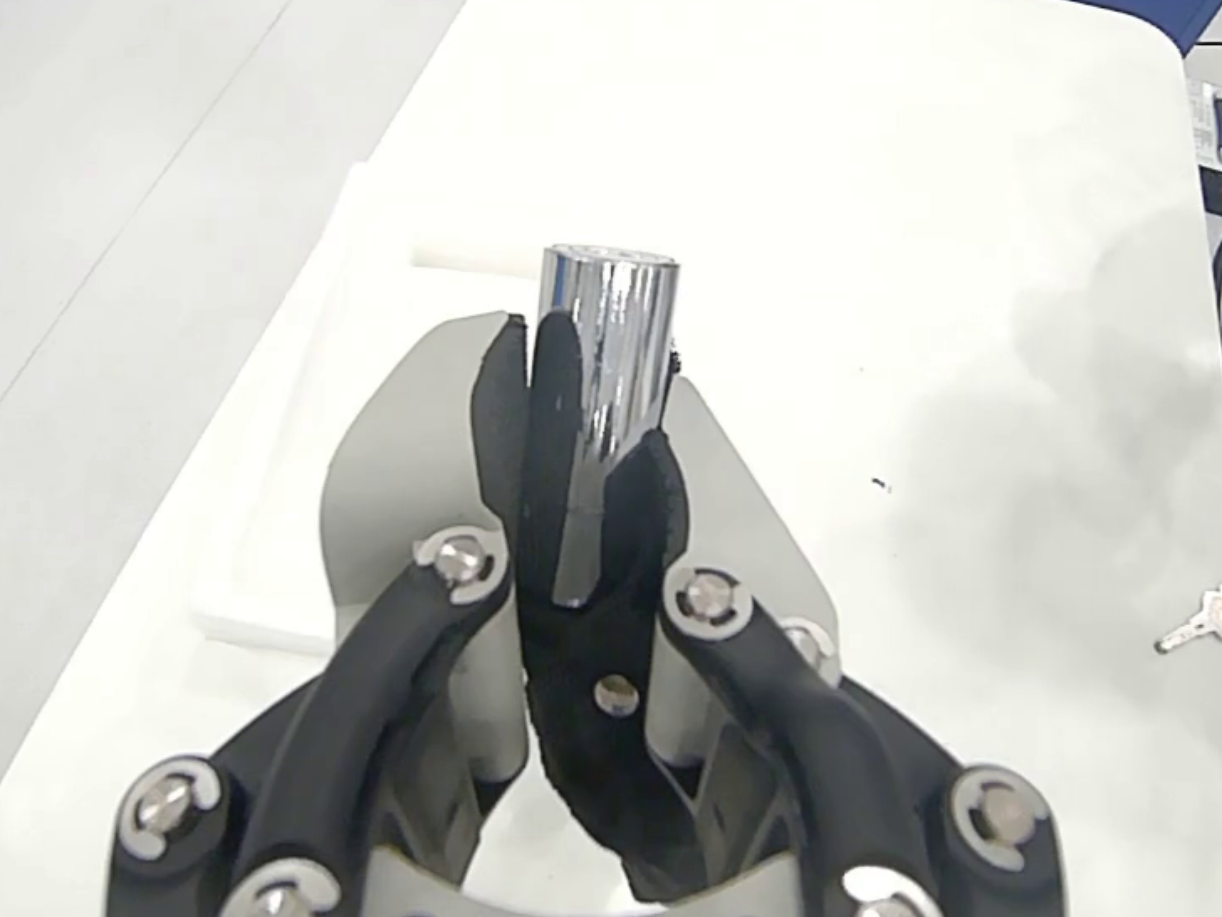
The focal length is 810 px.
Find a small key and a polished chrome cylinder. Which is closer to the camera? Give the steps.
Small key: pixel (1219, 617), depth ≈ 42.6 cm
Polished chrome cylinder: pixel (615, 296), depth ≈ 11.5 cm
Compare the depths: 11.5 < 42.6
Closer to the camera: polished chrome cylinder
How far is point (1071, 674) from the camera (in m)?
0.412
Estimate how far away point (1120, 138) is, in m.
0.613
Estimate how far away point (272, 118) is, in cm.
146.9
